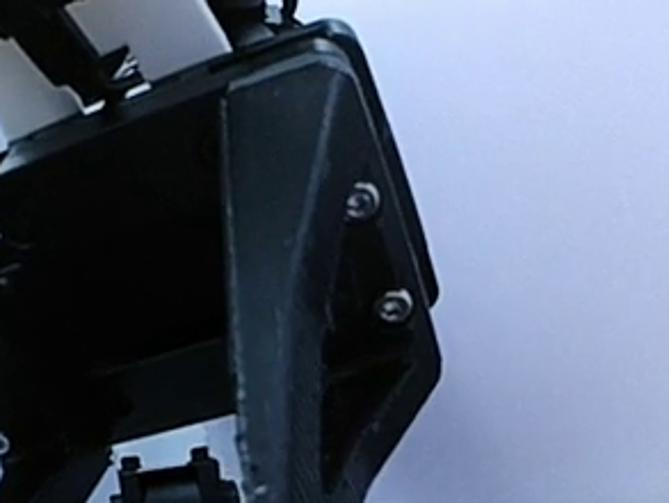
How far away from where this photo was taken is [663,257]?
71.9 centimetres

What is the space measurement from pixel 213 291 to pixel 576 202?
2.045ft

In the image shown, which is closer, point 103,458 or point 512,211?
point 103,458

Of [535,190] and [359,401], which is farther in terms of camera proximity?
[535,190]

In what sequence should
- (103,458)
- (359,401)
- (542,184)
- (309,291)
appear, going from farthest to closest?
(542,184), (103,458), (359,401), (309,291)

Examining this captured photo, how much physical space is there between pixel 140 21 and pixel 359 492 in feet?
0.310

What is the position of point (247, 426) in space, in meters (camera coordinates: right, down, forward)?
(-0.010, 0.019, 0.085)

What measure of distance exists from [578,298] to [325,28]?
0.629 metres

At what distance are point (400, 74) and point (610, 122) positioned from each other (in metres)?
0.206

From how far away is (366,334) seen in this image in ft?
0.443

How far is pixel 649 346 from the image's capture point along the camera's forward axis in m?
0.723

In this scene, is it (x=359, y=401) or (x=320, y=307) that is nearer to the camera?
(x=320, y=307)

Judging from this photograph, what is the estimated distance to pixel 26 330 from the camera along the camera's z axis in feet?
0.457

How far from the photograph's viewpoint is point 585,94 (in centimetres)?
70.9

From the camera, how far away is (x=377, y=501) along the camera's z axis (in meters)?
0.722

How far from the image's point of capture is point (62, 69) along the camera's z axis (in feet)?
0.444

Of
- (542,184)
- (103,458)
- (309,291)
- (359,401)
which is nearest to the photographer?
(309,291)

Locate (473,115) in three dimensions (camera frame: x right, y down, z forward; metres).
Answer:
(0.130, -0.126, 0.707)

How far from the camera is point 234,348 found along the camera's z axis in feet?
0.306

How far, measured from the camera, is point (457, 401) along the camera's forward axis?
72.3 cm

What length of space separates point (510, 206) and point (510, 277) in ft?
0.214

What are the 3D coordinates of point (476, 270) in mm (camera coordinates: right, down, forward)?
(131, 16, 715)
